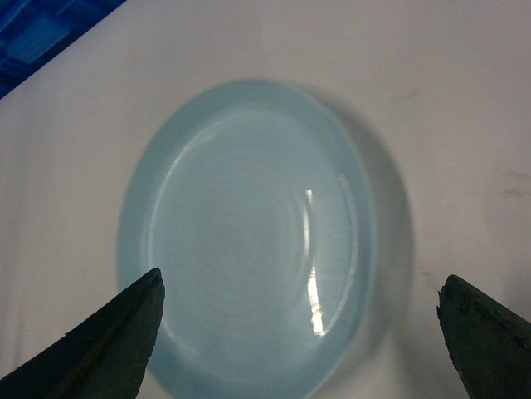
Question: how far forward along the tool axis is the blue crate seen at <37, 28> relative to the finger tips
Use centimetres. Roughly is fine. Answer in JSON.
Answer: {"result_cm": 34}

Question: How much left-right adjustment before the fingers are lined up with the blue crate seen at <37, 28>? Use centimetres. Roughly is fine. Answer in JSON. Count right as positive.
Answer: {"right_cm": -27}

